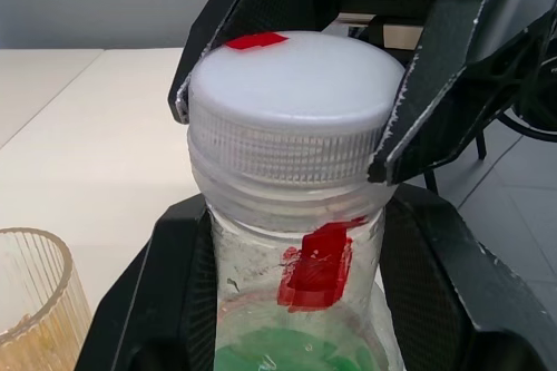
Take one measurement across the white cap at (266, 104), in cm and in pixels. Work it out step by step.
True span ≈ 3.1 cm
Opposite edges: (189, 94), (385, 121)
Apparent span = √((385 - 189)² + (121 - 94)²) = 198 px
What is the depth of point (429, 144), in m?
0.067
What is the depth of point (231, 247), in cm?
7.3
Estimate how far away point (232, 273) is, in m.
0.077
